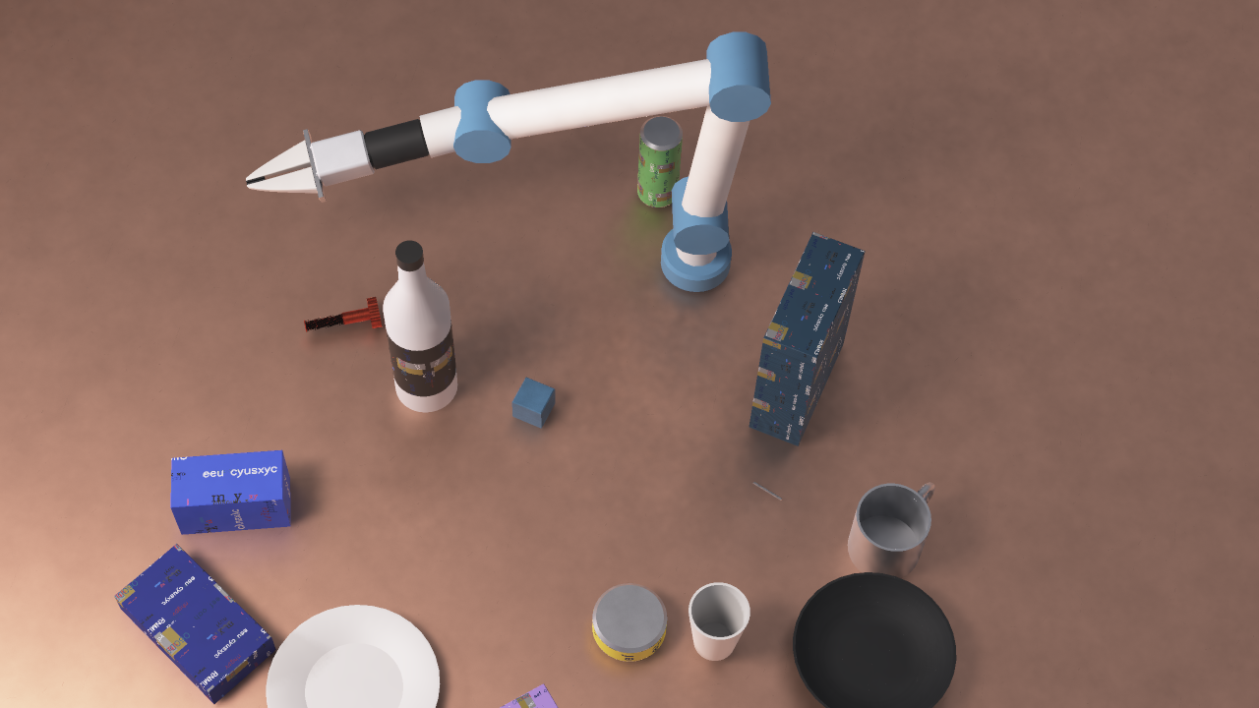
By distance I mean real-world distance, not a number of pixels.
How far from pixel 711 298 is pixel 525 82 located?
41.6 cm

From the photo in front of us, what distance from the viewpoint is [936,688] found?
2.239 meters

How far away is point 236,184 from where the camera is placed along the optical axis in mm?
2587

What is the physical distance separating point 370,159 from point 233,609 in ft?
1.787

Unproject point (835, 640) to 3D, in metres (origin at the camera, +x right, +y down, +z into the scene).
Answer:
(0.236, 0.329, 2.288)

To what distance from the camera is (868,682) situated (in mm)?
2263

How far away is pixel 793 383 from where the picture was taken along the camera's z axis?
2.295 m

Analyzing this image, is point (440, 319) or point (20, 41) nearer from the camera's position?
point (440, 319)

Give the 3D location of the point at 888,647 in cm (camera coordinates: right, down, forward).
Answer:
(29.7, 33.6, 228.5)

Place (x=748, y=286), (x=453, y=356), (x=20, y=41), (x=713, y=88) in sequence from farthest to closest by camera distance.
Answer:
(x=20, y=41) → (x=748, y=286) → (x=453, y=356) → (x=713, y=88)

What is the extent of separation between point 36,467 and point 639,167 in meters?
0.824

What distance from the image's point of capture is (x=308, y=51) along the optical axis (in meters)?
2.698

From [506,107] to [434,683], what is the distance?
667 mm

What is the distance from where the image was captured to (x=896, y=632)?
2.294 metres

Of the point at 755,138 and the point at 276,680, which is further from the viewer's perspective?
the point at 755,138

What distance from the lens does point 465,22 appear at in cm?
273.0

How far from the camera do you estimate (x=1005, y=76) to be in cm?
270.6
